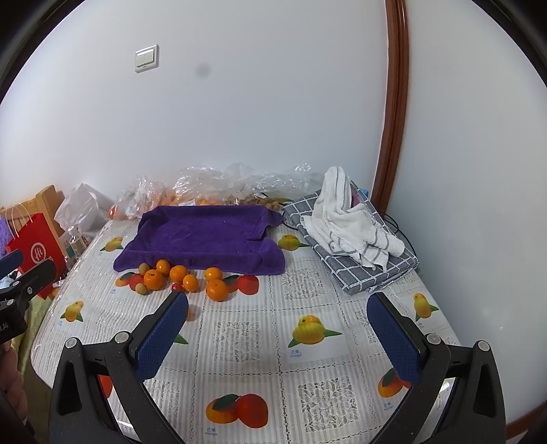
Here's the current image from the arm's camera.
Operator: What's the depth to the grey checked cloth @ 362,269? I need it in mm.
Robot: about 400 millimetres
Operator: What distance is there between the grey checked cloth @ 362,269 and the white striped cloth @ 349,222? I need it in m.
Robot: about 0.104 metres
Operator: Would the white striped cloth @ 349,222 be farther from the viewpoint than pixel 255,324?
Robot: yes
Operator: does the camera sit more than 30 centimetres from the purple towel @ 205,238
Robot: yes
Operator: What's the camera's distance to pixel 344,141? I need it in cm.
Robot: about 61.2 centimetres
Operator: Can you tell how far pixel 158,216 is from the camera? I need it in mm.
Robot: about 525 millimetres
